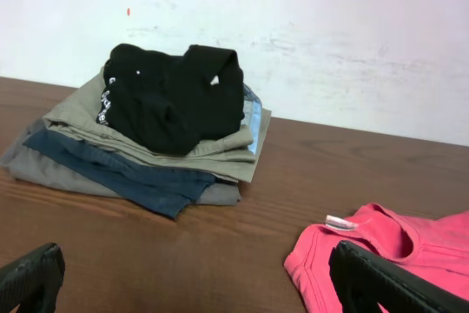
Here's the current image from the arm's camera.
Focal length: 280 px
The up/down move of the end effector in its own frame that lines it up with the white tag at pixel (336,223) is 0.139 metres down.
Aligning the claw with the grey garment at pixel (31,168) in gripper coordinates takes 0.201 metres left and 0.089 metres down.
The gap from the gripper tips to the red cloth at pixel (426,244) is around 0.364 metres.
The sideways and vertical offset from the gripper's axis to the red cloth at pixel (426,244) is 0.270 metres right and 0.165 metres down.
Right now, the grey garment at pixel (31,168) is 0.316 metres from the gripper tips.
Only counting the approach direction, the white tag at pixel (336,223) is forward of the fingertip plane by 0.188 metres.
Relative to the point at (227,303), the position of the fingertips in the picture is higher.
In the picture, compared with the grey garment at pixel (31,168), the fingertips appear lower.
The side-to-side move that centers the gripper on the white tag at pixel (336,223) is 0.160 metres right.
